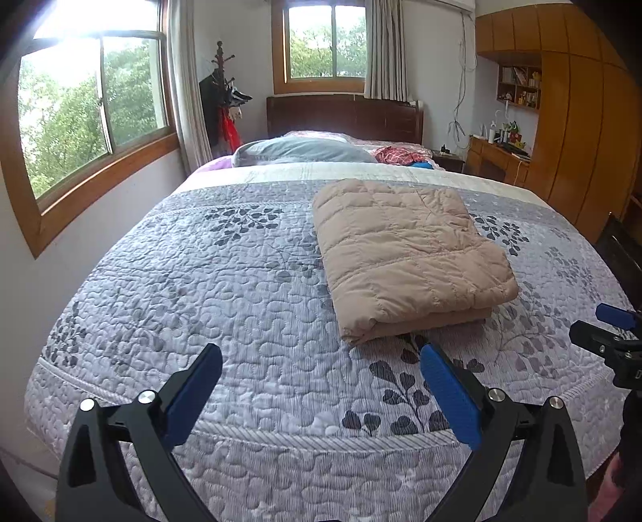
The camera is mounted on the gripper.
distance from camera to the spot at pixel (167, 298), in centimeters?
33.4
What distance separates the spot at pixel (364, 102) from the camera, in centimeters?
222.6
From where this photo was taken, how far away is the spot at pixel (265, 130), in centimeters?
251.4
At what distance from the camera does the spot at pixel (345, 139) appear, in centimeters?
227.3
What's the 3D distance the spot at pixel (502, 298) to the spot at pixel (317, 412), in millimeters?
244
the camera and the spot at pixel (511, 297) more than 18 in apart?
no
